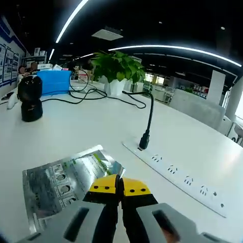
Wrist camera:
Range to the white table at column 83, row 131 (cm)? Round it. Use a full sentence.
The camera is separated from the white table at column 83, row 131 by 25 cm.
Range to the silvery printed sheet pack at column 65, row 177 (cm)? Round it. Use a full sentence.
Seen from the camera, the silvery printed sheet pack at column 65, row 177 lies at a depth of 13 cm.
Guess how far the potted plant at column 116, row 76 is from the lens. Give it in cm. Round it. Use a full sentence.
The camera is separated from the potted plant at column 116, row 76 by 60 cm.
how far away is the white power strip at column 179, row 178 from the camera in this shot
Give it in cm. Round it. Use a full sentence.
The white power strip at column 179, row 178 sits 16 cm from the camera.
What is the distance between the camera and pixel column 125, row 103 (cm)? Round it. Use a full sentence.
The depth at pixel column 125, row 103 is 55 cm.
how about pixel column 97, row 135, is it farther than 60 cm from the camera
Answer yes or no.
No.
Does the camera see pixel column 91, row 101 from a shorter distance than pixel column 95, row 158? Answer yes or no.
No.
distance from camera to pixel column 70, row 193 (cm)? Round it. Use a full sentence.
Pixel column 70, row 193 lies at roughly 11 cm from the camera.
